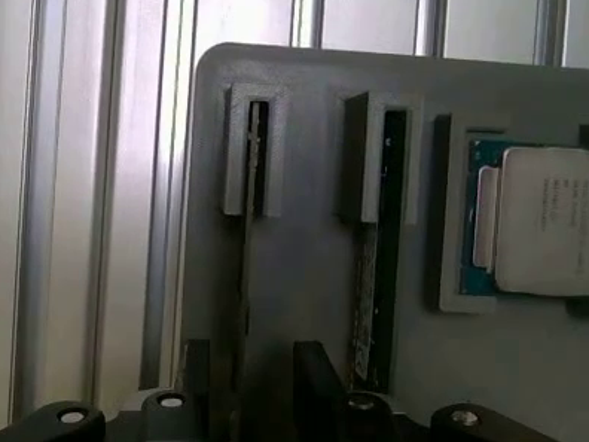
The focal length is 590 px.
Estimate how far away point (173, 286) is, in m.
0.181
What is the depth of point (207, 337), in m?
0.176
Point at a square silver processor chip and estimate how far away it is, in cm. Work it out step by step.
Position in the image: (558, 247)
Opposite edges: (555, 294), (565, 149)
Size in pixels = sqrt((565 - 555)**2 + (294 - 149)**2) = 145 px
Real size ~ 4.2 cm
Depth = focal length * real size / size in pixels = 590 * 4.2 / 145 = 17.1 cm
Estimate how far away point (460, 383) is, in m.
0.179
